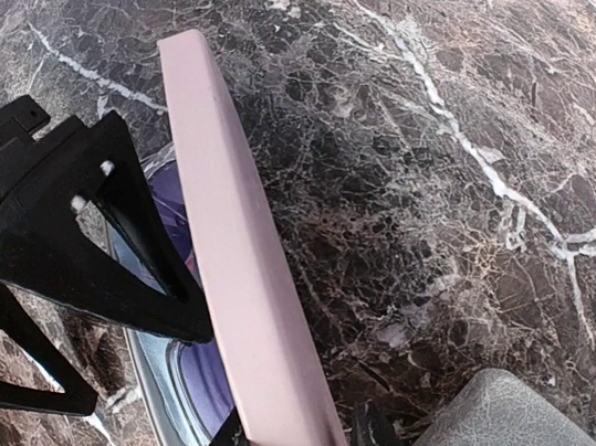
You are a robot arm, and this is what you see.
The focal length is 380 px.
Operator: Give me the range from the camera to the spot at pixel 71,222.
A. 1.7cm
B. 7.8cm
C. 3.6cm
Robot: B
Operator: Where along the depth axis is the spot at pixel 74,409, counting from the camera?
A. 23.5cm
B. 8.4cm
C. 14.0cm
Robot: C
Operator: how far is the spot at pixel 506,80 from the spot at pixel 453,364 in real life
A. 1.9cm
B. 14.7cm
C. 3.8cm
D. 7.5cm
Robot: B
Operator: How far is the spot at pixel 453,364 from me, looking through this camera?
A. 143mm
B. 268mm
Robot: A
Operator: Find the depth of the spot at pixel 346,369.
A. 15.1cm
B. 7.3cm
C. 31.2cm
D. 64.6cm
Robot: A
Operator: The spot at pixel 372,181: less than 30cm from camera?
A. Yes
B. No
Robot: A
